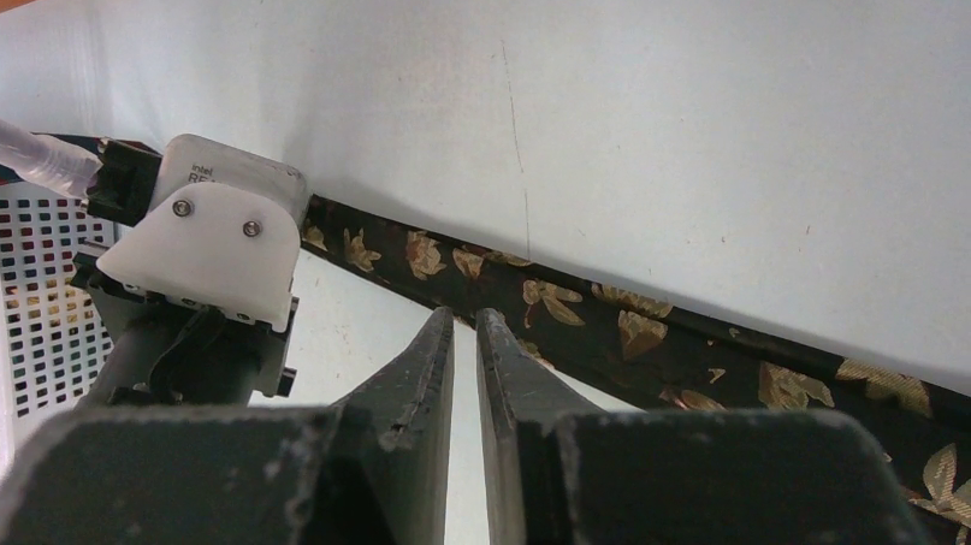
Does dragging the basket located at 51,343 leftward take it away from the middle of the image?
Yes
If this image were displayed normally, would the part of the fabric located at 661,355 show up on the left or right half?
Right
